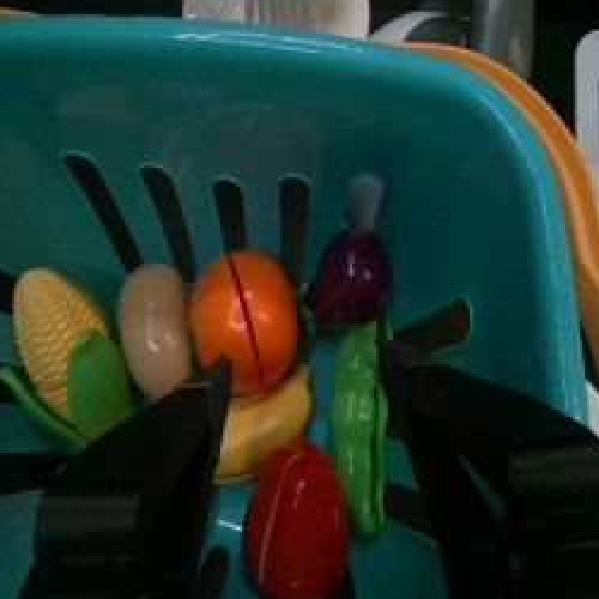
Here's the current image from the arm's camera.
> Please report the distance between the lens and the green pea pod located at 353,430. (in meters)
0.193 meters from the camera.
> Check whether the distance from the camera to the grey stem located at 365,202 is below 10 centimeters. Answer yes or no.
No
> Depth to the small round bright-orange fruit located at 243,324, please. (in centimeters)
Estimated at 17.6 centimeters.
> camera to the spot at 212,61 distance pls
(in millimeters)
That's 126 millimeters.
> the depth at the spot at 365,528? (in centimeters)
That's 18.4 centimeters.
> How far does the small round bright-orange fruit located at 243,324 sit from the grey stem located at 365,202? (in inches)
Around 2.8 inches, point to point.
